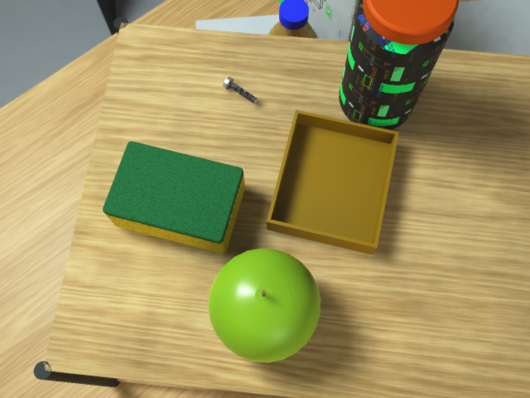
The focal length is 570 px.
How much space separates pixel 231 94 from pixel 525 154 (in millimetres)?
261

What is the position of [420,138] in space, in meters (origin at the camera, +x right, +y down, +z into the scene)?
(0.135, -0.053, 0.494)

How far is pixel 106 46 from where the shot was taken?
777 mm

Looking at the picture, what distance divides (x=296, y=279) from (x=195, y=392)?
0.302 m

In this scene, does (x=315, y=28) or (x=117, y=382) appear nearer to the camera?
(x=117, y=382)

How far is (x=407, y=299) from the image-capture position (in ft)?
1.466

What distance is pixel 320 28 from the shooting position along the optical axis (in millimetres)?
707

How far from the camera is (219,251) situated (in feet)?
1.490

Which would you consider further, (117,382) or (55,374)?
(117,382)

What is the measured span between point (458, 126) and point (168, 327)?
0.983 feet

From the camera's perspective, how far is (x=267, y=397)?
0.621 m

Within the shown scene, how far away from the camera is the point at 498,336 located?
437mm

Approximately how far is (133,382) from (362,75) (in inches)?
16.08

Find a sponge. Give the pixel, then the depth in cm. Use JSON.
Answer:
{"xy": [175, 196], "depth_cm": 43.7}

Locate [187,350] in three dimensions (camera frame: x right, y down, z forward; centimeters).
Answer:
(-5.9, 11.6, 43.5)

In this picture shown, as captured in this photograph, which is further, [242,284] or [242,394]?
[242,394]

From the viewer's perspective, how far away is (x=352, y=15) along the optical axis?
61.4cm

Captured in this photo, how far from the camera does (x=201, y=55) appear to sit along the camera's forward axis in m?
0.525
